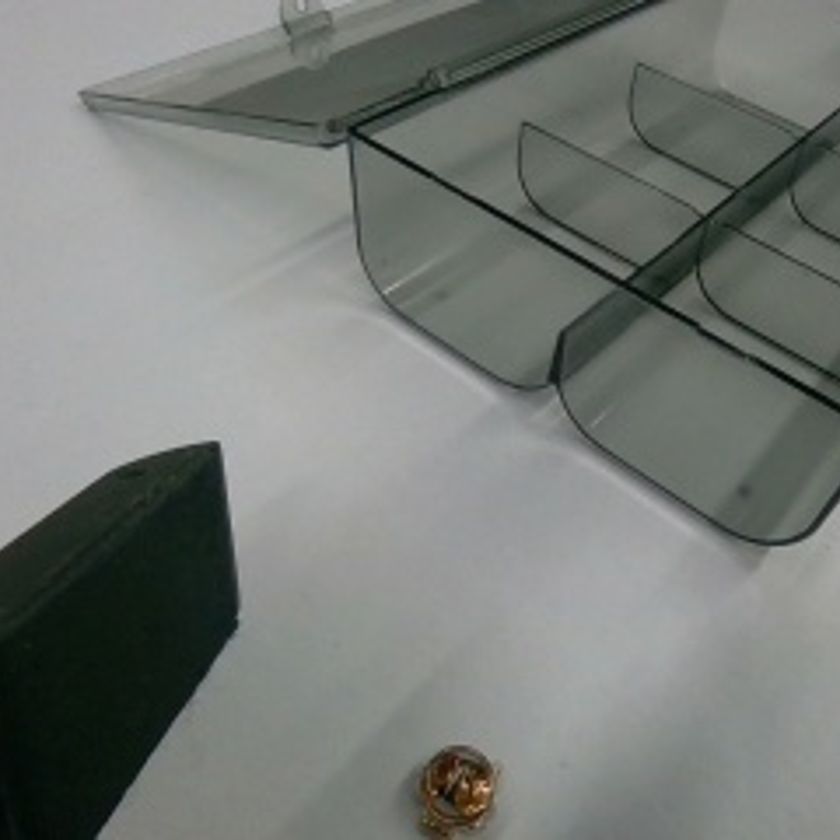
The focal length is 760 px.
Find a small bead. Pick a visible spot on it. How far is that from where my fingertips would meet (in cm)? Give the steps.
Where the fingertips would meet: at (596, 470), depth ≈ 11.4 cm
Small bead: at (460, 785), depth ≈ 11.9 cm
Forward = object depth - fingertip depth = 11.9 - 11.4 = 0.5 cm
Right of the fingertips ≈ -2.1 cm
Down from the fingertips ≈ 5.0 cm
Total distance = √(forward² + right² + down²) = √(0.5² + (-2.1)² + 5.0²) = 5.4 cm
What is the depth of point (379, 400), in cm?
17.5
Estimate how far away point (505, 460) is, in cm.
16.8
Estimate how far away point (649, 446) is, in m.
0.159
